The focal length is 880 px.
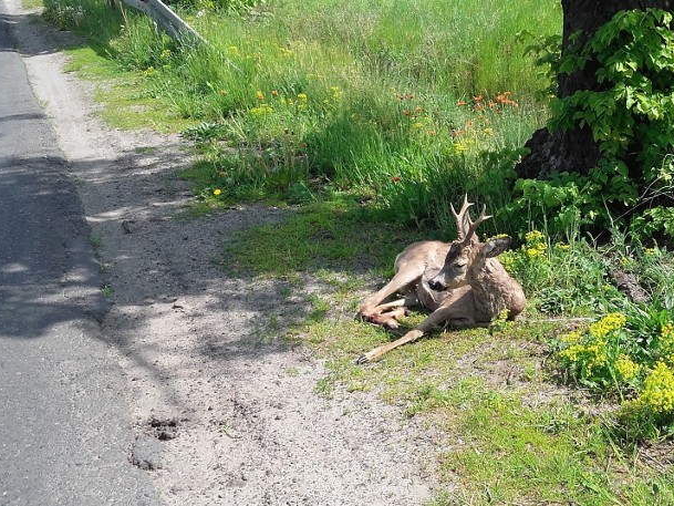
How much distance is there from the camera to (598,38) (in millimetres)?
6677

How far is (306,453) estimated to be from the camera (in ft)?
15.7

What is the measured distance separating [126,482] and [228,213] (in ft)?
14.6

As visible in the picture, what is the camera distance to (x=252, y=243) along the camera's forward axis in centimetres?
793

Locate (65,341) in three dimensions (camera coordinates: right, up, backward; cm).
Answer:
(-194, -63, -627)

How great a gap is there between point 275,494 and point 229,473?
33 centimetres

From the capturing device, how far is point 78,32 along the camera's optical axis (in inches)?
795

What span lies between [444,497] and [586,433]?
3.10 ft

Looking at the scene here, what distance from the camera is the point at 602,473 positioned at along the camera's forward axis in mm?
4402

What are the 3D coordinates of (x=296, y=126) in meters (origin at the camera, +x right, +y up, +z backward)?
(-0.49, 1.51, -10.49)

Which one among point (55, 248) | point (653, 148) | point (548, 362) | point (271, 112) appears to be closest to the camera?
point (548, 362)

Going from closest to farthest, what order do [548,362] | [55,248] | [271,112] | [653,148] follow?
1. [548,362]
2. [653,148]
3. [55,248]
4. [271,112]

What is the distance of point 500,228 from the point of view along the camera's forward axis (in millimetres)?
7164

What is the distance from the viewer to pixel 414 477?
4.52m

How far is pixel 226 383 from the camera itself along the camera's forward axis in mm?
5608

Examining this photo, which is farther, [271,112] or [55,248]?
[271,112]

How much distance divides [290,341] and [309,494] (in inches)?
70.2

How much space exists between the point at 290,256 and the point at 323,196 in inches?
62.2

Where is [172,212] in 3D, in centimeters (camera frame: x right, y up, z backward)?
(-167, 42, -890)

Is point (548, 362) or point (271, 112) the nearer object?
point (548, 362)

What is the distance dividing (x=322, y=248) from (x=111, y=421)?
295cm

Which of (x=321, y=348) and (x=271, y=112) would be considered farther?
(x=271, y=112)

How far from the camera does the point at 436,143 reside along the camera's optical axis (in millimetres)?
9454
